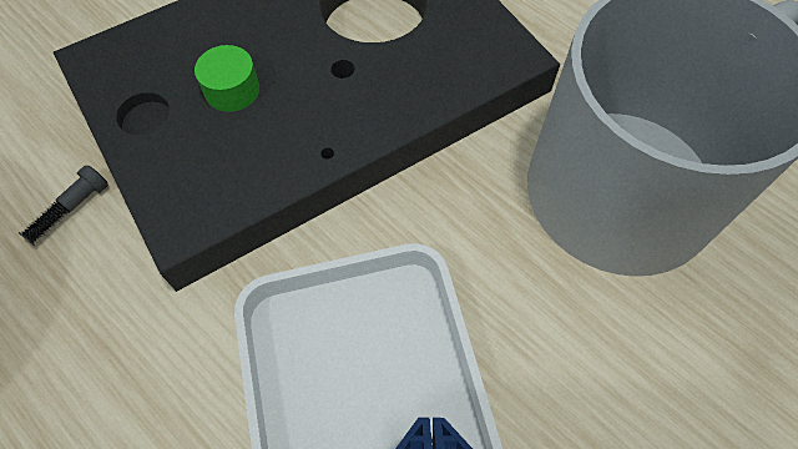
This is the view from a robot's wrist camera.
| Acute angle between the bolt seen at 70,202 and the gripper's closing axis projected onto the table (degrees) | 54 deg |
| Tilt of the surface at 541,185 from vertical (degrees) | 0 deg |
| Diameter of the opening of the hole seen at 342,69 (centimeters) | 1.1 cm |
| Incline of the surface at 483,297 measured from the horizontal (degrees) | 0 deg |
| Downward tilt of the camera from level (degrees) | 63 deg |
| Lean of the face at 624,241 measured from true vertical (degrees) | 0 deg |
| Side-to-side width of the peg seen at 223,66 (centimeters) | 2.4 cm |
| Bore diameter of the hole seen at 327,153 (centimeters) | 0.6 cm |
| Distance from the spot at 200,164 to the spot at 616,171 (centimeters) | 16.0 cm |
